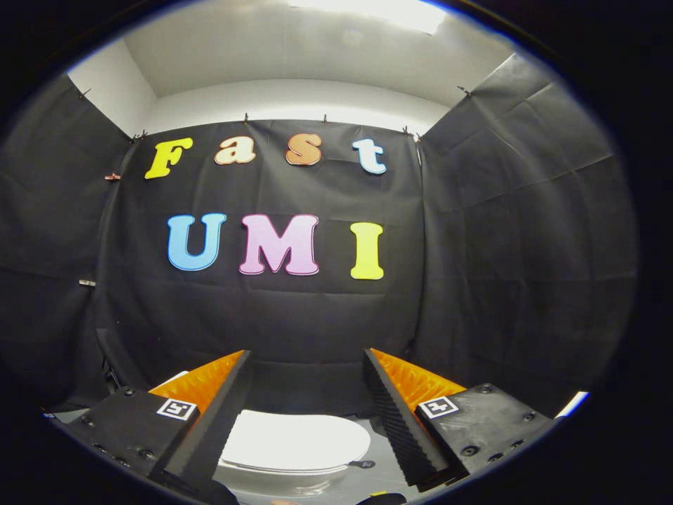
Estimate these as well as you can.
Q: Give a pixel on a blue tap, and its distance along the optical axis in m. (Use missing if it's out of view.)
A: missing
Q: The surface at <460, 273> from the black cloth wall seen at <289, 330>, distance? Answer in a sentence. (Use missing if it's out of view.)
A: The vector from the surface at <460, 273> to the black cloth wall seen at <289, 330> has a length of 0.846 meters.
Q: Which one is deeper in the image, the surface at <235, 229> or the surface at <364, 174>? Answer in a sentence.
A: Of the surface at <364, 174> and the surface at <235, 229>, the one farther from the camera is the surface at <364, 174>.
